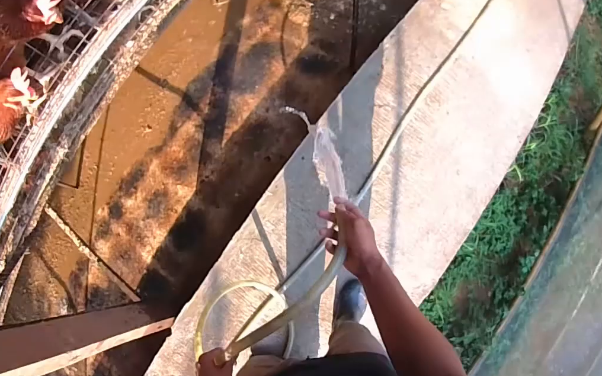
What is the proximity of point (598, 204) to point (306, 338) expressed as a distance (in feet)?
6.011

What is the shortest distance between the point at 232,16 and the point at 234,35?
0.622 ft

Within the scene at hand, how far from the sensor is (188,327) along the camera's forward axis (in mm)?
1339

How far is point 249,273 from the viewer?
1.366 meters

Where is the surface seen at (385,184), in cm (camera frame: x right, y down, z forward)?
(32.8, -1.7, 140.5)

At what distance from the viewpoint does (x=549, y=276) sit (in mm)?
1684

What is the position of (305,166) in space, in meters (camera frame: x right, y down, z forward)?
(0.017, -0.083, 1.398)

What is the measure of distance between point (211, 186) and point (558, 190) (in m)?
2.132

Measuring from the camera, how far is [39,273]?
207.9 centimetres

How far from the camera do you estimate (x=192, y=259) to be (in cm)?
183.7

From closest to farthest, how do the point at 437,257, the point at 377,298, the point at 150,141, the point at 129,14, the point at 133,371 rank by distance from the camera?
the point at 377,298, the point at 129,14, the point at 437,257, the point at 133,371, the point at 150,141

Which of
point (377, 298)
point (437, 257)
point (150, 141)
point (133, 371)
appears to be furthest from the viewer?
point (150, 141)

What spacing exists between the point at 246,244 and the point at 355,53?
3.726 feet

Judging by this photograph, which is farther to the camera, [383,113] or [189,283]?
[189,283]

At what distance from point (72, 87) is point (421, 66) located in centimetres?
134.6

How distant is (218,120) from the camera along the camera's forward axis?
6.669 feet

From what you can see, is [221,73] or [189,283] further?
[221,73]

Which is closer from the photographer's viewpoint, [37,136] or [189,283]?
[37,136]

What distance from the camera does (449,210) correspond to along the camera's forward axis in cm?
137.7

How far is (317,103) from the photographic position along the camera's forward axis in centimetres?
191.0

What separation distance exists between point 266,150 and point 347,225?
1.341 m

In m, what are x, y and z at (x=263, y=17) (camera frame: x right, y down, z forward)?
(-0.235, -1.089, 2.120)

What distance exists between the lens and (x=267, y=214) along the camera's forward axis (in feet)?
4.590
